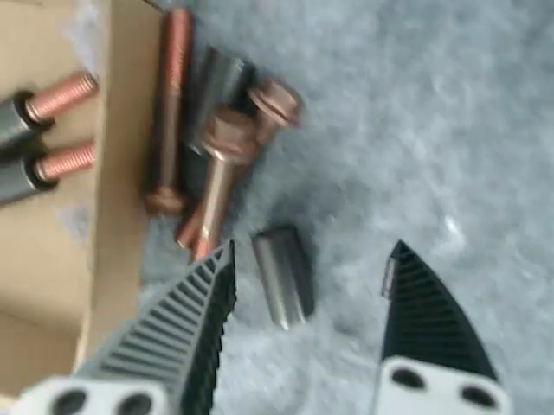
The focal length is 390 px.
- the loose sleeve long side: 4 cm
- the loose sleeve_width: 2 cm
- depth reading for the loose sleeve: 15 cm
